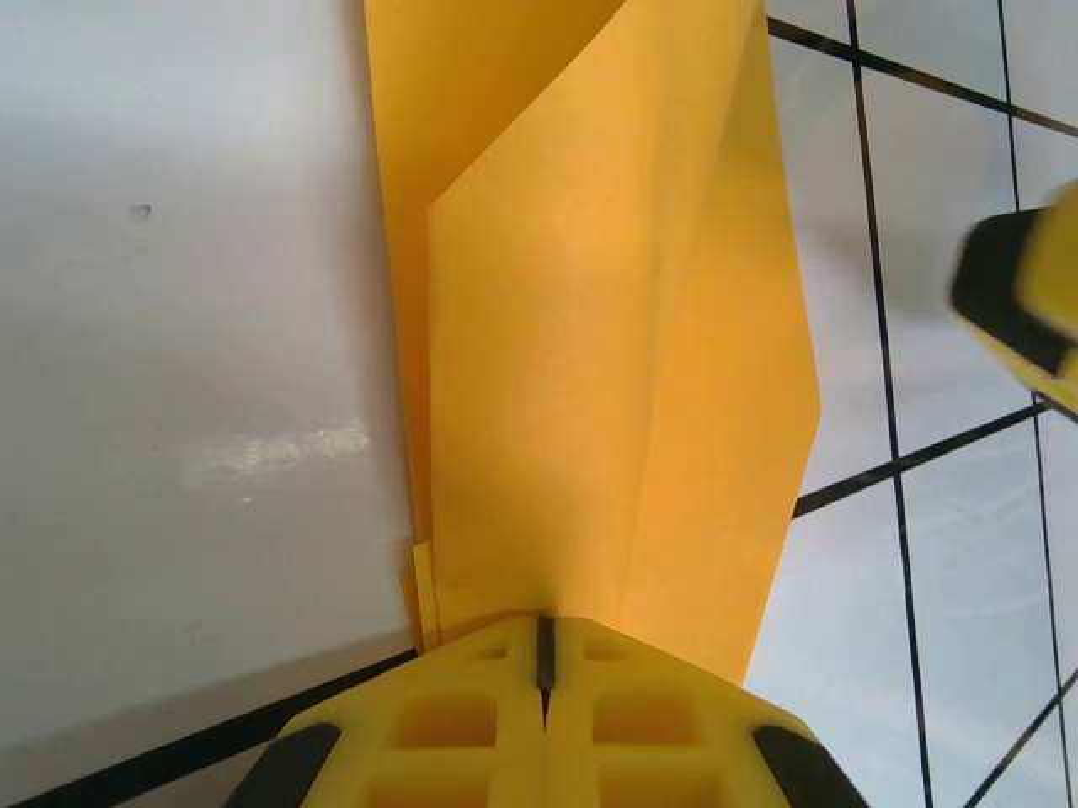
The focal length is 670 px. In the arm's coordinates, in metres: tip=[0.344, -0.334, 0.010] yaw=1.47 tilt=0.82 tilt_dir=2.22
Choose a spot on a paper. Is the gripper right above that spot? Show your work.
Paper: pixel (605, 339)
Going straight down, the gripper lands at: (530, 644)
Error right in the picture ≈ -0.001 m
Error up in the picture ≈ 0.042 m
Picture right, in the arm's axes = (cos(yaw), sin(yaw)) = (cos(1.47), sin(1.47)) = (0.101, 0.995)
Picture up, in the arm's axes = (-sin(yaw), cos(yaw)) = (-0.995, 0.101)
Move = error right × picture right + error up × picture up = -0.001 × (0.101, 0.995) + 0.042 × (-0.995, 0.101) = (-0.042, 0.003) m
New position = tip + move = (0.344, -0.334) + (-0.042, 0.003) = (0.302, -0.331) m
Distance to move = √((-0.042)² + 0.003²) = 0.042 m
Lined up (within 0.02 m)? 0.042 ≥ 0.02, so no
